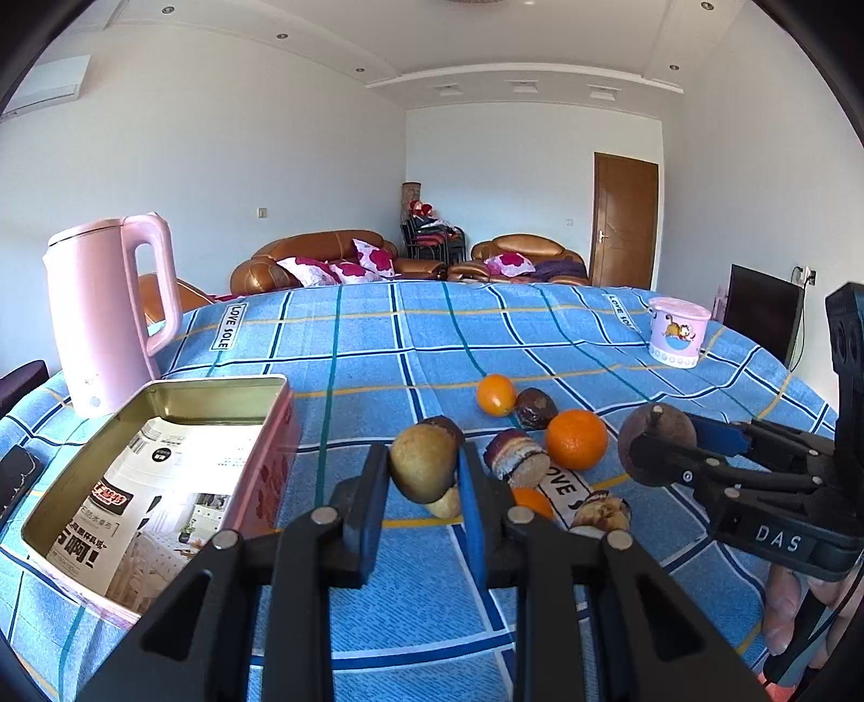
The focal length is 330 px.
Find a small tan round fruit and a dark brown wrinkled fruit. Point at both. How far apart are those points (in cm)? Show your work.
Small tan round fruit: at (424, 449), depth ≈ 10.9 cm
Dark brown wrinkled fruit: at (673, 425), depth ≈ 13.4 cm
Offset across the image ≈ 13.0 cm
Depth offset = 13.4 - 10.9 = 2.5 cm
Distance = sqrt(offset across the image^2 + depth offset^2) = sqrt(13.0^2 + 2.5^2) = 13.2 cm
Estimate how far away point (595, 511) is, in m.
0.139
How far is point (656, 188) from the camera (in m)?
2.968
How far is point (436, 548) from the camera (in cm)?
15.5
